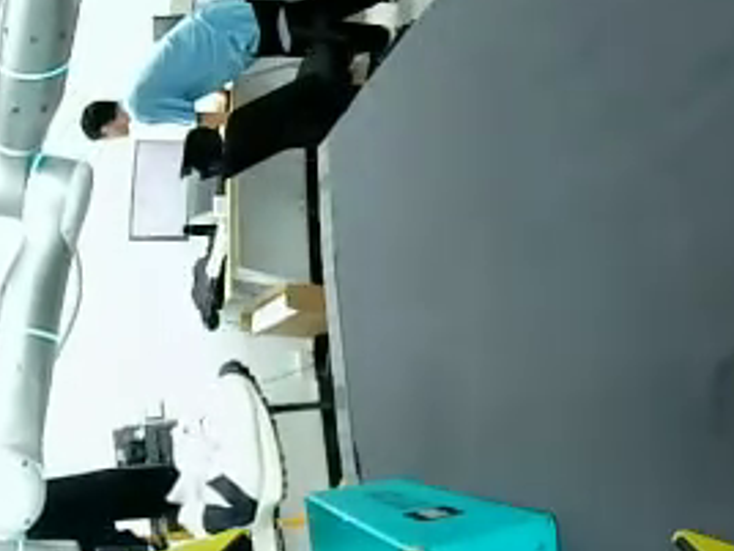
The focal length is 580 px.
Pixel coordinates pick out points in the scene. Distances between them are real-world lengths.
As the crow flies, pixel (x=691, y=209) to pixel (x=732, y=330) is 9.7 cm.
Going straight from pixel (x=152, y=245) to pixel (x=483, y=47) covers 290.6 cm.
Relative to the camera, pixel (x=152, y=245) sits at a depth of 320.4 cm.
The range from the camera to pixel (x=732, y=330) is 34.5 cm.
